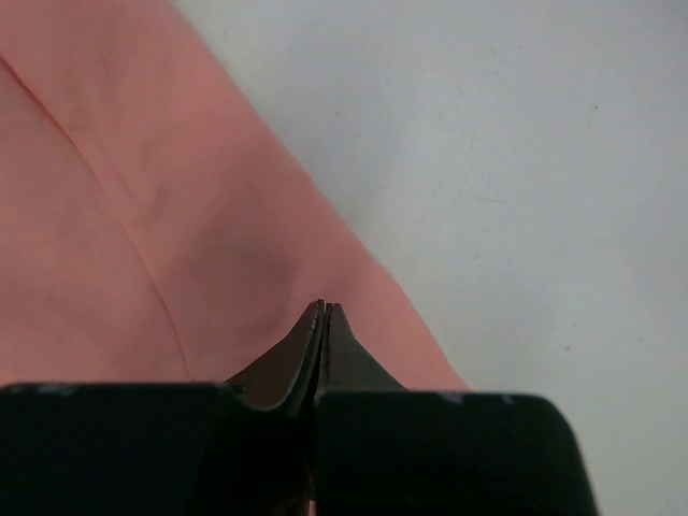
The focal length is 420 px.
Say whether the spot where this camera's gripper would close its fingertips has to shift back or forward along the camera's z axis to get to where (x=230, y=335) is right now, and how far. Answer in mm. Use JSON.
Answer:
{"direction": "forward", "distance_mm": 24}

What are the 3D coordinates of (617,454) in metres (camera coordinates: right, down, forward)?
(0.180, 0.127, 0.273)

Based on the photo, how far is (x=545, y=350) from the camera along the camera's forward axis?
25.2cm

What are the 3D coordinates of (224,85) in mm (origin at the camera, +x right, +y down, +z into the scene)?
(-51, -76, 181)

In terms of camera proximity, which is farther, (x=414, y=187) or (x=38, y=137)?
(x=414, y=187)

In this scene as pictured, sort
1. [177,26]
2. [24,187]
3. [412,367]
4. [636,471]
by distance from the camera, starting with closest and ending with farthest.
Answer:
[24,187]
[177,26]
[412,367]
[636,471]

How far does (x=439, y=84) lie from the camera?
228 mm

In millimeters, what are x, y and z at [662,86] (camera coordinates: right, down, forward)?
(228, -124, 296)

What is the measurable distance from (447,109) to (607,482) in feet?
0.841

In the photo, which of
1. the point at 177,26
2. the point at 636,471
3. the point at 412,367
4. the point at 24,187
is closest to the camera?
the point at 24,187

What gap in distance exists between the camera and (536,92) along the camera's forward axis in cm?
25.4

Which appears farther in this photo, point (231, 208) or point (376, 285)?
point (376, 285)

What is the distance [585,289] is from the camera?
265 millimetres

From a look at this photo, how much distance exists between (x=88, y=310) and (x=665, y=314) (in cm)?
35.1

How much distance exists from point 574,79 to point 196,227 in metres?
0.250

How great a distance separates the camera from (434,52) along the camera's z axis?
228 millimetres

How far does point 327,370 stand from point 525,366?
0.650 ft

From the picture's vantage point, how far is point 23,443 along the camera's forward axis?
0.031 m

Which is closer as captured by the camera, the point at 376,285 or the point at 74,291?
the point at 74,291

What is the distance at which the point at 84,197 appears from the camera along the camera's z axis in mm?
163

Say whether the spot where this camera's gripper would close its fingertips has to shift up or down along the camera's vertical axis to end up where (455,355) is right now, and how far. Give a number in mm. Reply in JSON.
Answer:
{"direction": "down", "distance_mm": 34}

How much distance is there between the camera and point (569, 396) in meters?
0.258

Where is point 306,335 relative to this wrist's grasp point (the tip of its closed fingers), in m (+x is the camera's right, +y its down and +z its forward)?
(-0.003, 0.001, -0.042)

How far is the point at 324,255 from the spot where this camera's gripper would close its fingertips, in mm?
48

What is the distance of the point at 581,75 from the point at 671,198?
0.375 feet

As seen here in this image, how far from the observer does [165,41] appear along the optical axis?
17.2 centimetres

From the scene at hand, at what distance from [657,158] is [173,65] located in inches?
12.42
